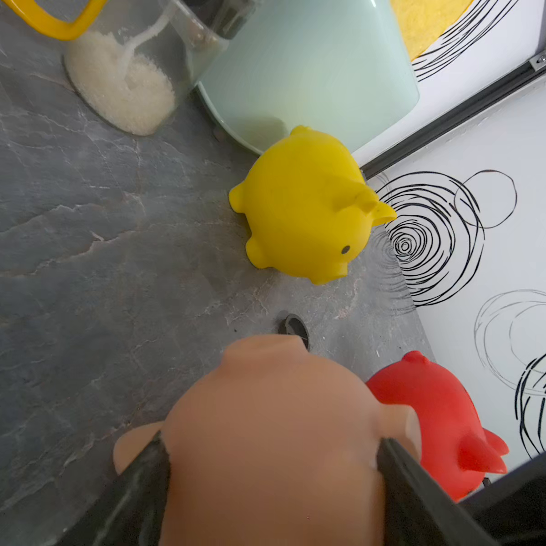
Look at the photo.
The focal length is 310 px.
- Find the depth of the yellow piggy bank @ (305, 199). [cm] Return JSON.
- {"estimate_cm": 22.3}
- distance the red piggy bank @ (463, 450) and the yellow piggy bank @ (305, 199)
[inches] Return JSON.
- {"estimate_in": 8.7}
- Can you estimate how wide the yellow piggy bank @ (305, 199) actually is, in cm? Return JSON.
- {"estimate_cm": 10.7}
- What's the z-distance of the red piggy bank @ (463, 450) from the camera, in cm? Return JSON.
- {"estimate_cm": 24.2}
